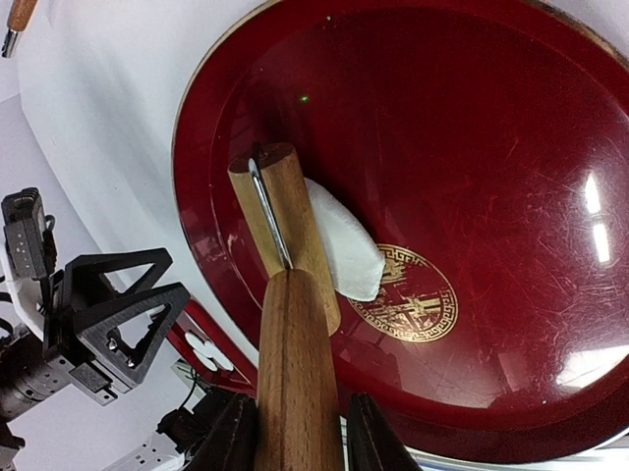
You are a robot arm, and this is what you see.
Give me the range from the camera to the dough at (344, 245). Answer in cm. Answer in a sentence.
The depth of the dough at (344, 245) is 16.2 centimetres.

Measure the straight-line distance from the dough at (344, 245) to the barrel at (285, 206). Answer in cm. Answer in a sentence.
The actual distance between the dough at (344, 245) and the barrel at (285, 206) is close to 4.1 centimetres.

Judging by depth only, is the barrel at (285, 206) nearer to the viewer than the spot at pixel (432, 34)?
No

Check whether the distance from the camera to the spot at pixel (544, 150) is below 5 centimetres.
No

